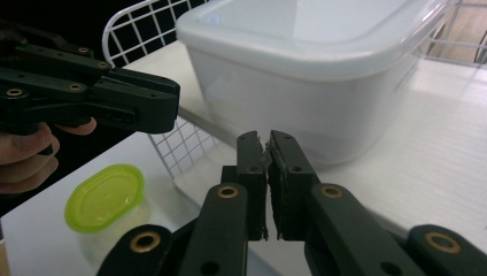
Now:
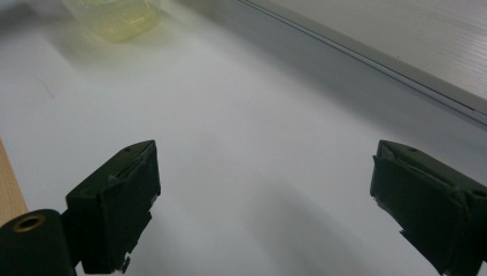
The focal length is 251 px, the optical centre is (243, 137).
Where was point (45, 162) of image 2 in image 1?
out of view
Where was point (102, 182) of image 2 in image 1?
on the gripper
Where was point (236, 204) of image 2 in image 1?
out of view
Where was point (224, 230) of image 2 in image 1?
out of view
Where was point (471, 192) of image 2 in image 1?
on the gripper
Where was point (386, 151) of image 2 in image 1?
on the gripper
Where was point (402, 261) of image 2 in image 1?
out of view
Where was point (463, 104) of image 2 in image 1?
out of view
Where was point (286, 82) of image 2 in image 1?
out of view
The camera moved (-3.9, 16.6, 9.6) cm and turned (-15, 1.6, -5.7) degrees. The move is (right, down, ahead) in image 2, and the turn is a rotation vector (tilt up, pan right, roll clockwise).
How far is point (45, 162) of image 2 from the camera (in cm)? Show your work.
Match in image 1: out of view, so can't triangulate
Depth ≈ 16.9 cm
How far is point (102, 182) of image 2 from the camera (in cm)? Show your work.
Match in image 1: it moves with the camera, so can't triangulate
Depth ≈ 6.5 cm
